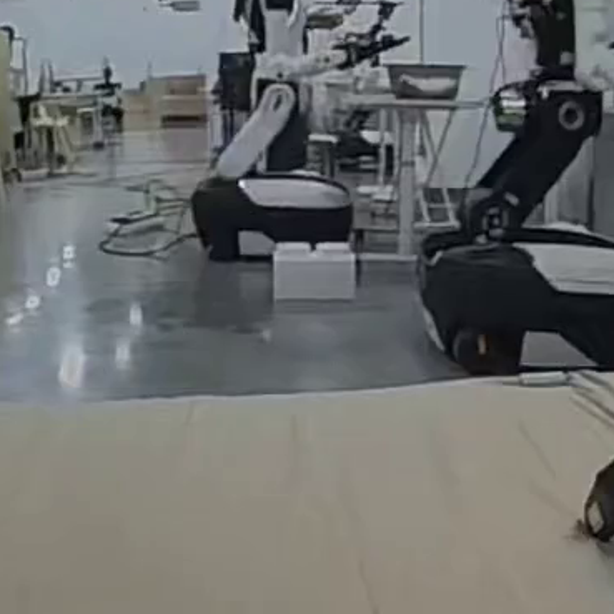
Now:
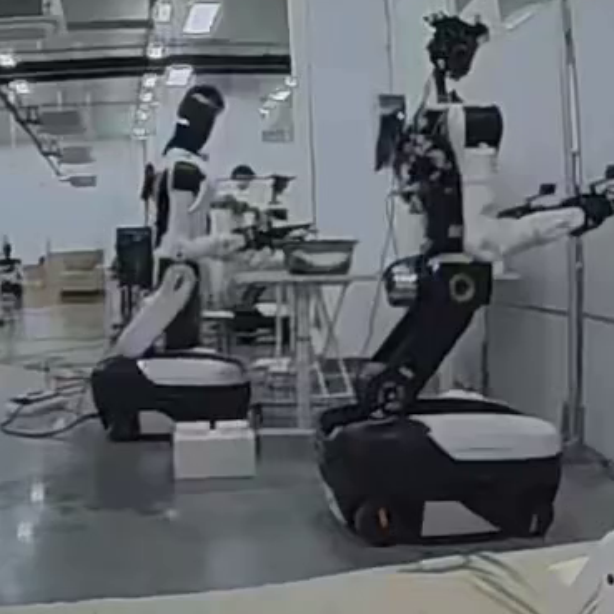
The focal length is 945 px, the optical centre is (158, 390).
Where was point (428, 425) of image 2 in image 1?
[531, 254]
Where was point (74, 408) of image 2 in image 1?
[173, 228]
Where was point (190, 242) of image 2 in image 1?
[288, 60]
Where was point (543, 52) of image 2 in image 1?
out of view
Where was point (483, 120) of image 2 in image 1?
out of view
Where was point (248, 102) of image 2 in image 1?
out of view
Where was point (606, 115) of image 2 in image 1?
out of view
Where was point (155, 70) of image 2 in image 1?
out of view
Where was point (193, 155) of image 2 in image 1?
out of view
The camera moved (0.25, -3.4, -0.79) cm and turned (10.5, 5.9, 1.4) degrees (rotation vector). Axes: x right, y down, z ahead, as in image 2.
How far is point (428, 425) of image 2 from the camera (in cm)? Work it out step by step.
Same point in image 1: (531, 254)
Lens distortion: too large to triangulate
Estimated depth ~ 260.0 cm
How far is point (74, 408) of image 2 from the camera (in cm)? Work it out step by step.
Same point in image 1: (173, 228)
Lens distortion: small
With the camera's turn undone = (173, 228) rotated by (-10.5, -5.9, -1.4) degrees = (74, 403)
Shift in y = 403 - 408 = -5 px, too small to triangulate
Estimated depth ~ 488.7 cm
